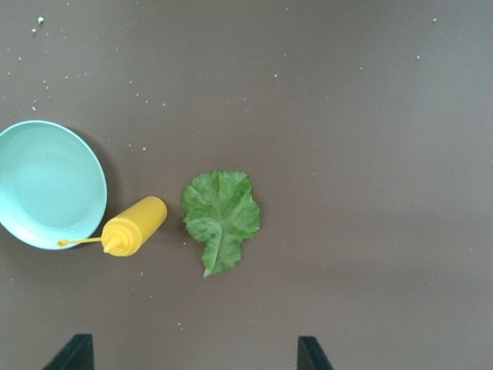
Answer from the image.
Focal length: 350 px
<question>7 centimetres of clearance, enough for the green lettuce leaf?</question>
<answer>no</answer>
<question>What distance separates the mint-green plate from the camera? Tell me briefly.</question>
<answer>About 54.5 centimetres from the camera.</answer>
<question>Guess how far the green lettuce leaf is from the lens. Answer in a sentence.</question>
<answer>That's 52.1 centimetres.</answer>
